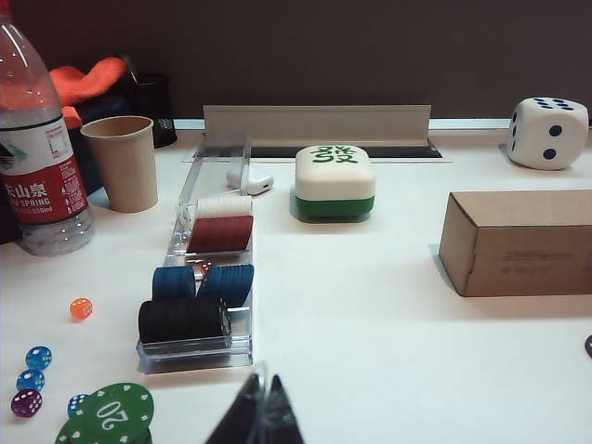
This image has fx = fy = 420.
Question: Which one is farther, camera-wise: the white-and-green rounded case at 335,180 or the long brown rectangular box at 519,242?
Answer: the white-and-green rounded case

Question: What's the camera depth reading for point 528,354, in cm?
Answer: 29.5cm

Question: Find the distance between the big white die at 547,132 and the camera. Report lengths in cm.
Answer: 55.0cm

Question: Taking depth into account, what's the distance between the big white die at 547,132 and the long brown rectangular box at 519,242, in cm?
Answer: 30.6cm

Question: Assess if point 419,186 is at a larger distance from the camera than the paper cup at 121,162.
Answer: yes

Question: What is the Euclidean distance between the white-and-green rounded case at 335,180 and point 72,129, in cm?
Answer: 28.9cm

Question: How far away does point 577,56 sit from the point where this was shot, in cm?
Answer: 65.8cm

